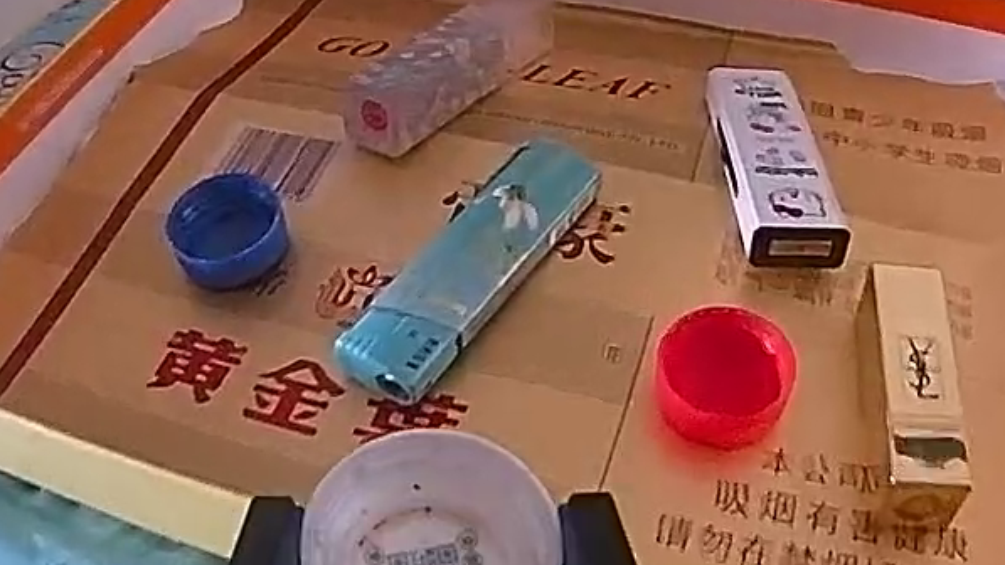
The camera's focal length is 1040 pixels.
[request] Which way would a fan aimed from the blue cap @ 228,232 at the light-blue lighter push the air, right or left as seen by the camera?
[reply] right
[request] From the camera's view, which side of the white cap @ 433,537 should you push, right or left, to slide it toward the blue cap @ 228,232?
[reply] right
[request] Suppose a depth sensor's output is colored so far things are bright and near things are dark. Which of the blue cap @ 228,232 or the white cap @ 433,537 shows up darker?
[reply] the white cap
